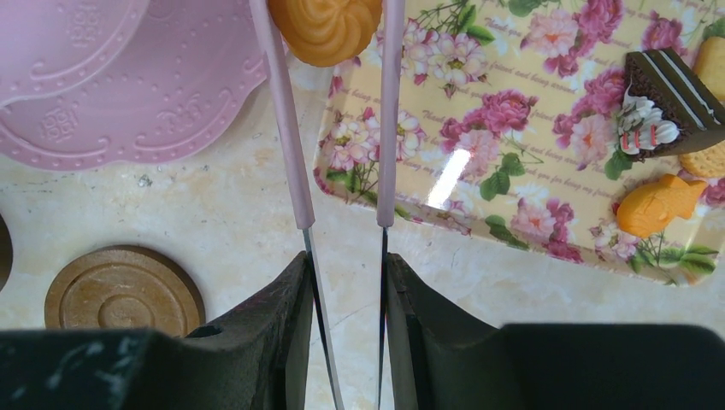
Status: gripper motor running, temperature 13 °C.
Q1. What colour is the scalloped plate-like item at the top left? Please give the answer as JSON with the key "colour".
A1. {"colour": "pink"}

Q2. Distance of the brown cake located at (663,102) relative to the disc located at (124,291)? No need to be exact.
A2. 15 inches

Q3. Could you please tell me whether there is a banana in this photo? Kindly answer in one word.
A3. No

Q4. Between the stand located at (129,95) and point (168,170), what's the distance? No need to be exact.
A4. 2 inches

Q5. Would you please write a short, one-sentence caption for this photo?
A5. A gripper holds a round swirled treat with tongs beside a floral tray of sweets.

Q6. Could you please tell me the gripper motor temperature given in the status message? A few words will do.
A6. It is 13 °C.

